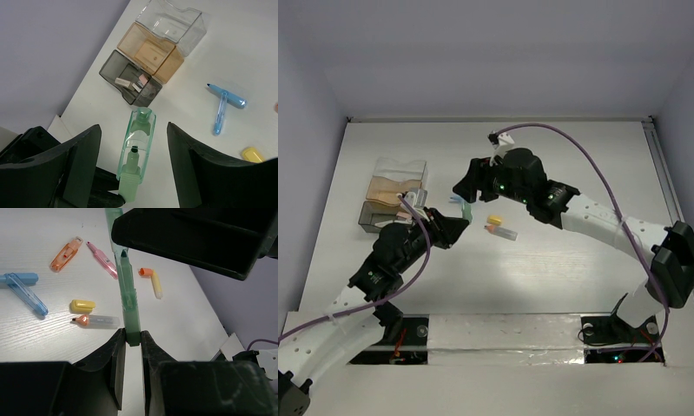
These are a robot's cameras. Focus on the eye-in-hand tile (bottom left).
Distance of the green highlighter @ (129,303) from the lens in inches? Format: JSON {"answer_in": 5.1}
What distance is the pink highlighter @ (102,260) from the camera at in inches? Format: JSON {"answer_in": 16.8}
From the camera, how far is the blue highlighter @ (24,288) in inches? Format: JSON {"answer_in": 10.9}
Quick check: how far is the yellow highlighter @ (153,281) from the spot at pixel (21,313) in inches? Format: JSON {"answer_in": 14.2}
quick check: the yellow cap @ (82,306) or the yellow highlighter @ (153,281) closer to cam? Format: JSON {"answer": "yellow cap"}
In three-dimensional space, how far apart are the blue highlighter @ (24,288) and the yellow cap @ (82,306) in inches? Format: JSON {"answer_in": 3.9}
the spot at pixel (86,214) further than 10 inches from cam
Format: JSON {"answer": true}
